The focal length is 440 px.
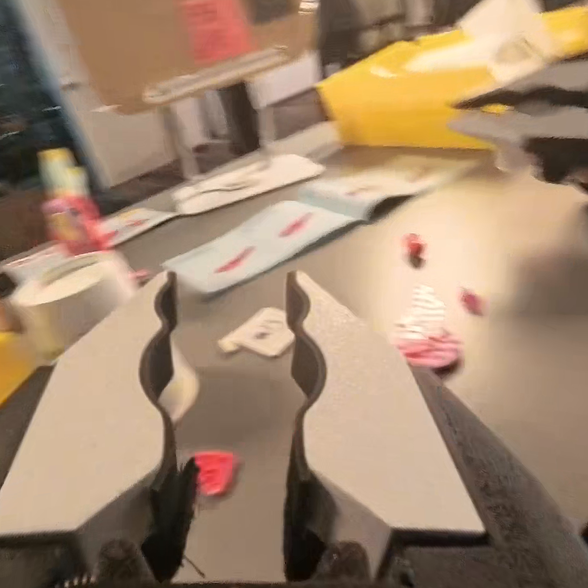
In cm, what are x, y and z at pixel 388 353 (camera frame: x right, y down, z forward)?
(2.0, 1.4, 10.1)

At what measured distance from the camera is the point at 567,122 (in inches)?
13.80

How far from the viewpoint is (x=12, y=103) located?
3786mm

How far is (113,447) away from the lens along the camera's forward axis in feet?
0.231

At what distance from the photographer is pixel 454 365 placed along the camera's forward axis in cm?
28.7

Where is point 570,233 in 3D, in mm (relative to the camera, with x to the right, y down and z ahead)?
(222, -47, 395)

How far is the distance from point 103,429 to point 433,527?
0.183 feet

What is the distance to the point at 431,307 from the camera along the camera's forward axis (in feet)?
1.123

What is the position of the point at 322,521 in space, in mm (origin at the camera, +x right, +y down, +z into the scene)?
(4, 38, 72)

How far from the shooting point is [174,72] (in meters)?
0.606

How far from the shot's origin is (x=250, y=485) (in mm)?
231

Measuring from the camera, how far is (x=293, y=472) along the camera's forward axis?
0.230 meters

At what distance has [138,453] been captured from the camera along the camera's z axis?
0.228 feet
